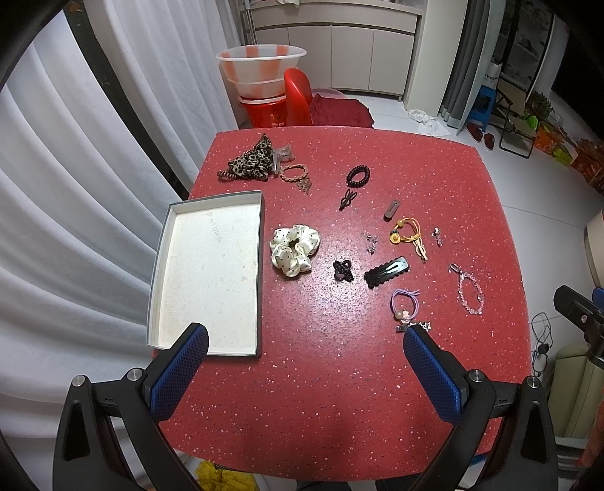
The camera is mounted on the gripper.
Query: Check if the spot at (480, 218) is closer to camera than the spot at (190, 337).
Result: no
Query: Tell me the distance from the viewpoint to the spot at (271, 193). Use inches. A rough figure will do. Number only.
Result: 18
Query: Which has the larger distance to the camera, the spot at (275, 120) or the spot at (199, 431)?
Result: spot at (275, 120)
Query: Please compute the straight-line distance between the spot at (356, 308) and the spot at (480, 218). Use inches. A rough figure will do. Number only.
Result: 14
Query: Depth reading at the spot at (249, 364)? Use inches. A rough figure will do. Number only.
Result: 13
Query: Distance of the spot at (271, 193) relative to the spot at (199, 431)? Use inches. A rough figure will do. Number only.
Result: 19
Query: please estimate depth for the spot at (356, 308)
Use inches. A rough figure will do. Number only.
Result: 14
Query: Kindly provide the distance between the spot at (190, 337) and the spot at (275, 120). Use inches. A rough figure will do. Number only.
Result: 54
